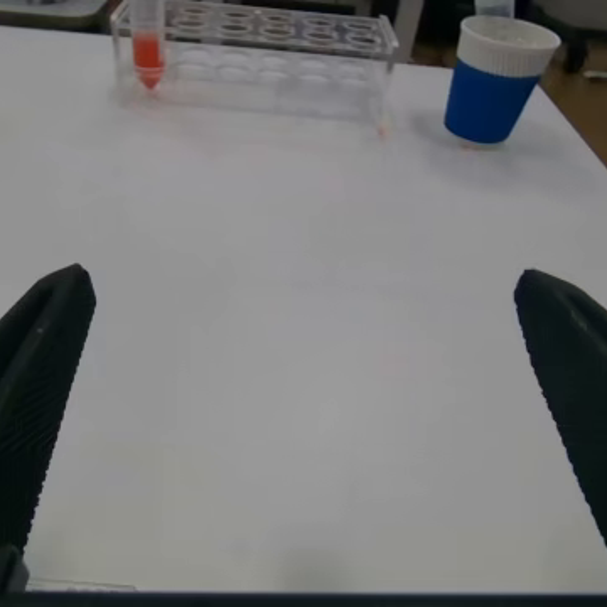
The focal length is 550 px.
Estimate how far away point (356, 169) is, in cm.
44.2
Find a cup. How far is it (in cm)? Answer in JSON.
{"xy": [506, 49], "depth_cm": 42.0}
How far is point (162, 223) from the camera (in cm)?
37.1
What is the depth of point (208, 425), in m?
0.259
